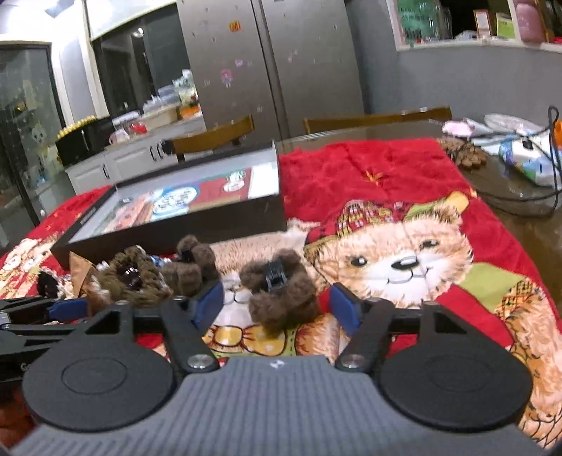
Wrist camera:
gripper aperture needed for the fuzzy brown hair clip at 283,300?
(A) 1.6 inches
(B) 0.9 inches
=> A
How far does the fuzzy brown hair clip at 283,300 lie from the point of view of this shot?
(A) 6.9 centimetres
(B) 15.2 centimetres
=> B
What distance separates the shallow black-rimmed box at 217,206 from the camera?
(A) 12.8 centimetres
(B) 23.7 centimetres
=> B
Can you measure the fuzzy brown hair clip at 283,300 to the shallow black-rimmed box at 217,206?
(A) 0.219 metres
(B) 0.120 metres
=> B
